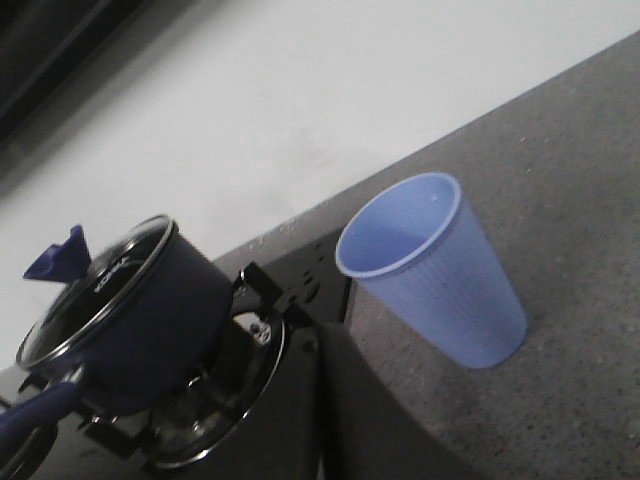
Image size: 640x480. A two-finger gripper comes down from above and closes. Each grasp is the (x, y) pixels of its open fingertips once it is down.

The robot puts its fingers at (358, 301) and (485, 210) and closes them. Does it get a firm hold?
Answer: Yes

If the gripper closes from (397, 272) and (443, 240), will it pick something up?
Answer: No

